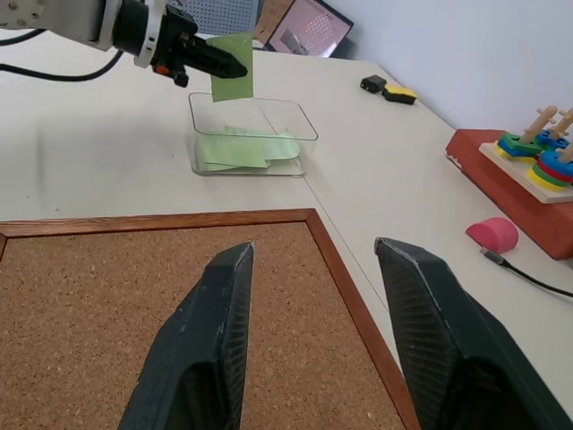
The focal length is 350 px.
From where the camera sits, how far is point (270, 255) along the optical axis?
0.317 metres

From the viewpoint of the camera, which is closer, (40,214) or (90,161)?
(40,214)

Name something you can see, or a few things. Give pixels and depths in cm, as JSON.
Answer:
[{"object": "green note", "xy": [234, 87], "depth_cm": 40.4}]

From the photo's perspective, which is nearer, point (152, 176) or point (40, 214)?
point (40, 214)

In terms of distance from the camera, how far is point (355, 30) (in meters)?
0.905

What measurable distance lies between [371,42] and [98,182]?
766mm

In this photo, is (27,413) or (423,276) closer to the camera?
(423,276)

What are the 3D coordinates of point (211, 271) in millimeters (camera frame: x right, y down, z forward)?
(-15, 12, 77)

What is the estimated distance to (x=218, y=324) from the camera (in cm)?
6.4

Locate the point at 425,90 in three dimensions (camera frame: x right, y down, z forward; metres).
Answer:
(0.308, -0.268, 0.747)

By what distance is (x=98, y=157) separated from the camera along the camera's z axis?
1.234 feet

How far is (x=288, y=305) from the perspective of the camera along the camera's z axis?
11.16 inches

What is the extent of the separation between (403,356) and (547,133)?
21.45 inches

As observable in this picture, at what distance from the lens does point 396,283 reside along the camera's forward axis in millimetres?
87

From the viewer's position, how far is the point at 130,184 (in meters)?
0.356

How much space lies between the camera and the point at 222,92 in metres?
0.405

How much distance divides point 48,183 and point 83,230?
86mm

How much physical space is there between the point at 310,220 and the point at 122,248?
0.584 ft
